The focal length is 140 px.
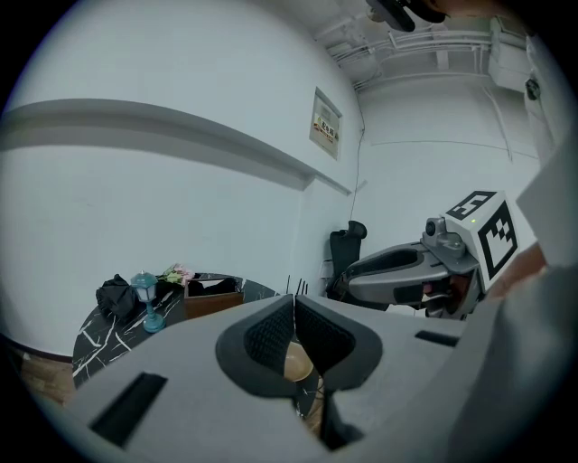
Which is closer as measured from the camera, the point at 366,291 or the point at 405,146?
the point at 366,291

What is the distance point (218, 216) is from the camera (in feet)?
2.304

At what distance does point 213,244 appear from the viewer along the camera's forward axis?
708 mm

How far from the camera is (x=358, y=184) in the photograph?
141.9 cm

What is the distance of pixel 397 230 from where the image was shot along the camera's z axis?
1153 mm

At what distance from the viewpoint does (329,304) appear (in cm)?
8.7

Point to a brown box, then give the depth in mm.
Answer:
(211,297), 379 mm

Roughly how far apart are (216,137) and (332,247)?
3.910ft

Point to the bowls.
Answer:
(295, 362)

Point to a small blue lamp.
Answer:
(145, 297)

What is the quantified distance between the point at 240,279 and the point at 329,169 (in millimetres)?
1053

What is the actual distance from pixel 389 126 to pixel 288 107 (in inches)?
53.45

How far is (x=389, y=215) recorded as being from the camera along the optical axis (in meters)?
1.209

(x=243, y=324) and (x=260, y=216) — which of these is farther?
(x=260, y=216)

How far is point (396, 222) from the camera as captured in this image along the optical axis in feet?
3.814

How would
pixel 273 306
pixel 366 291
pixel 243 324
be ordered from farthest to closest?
1. pixel 366 291
2. pixel 273 306
3. pixel 243 324

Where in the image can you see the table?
(100, 331)

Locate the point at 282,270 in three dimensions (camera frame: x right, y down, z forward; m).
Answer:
(-0.066, 0.346, 1.109)

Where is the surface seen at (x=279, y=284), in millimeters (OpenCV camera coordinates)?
(-91, 469, 1114)

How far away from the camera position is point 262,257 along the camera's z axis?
952mm

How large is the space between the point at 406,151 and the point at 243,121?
160.4 centimetres
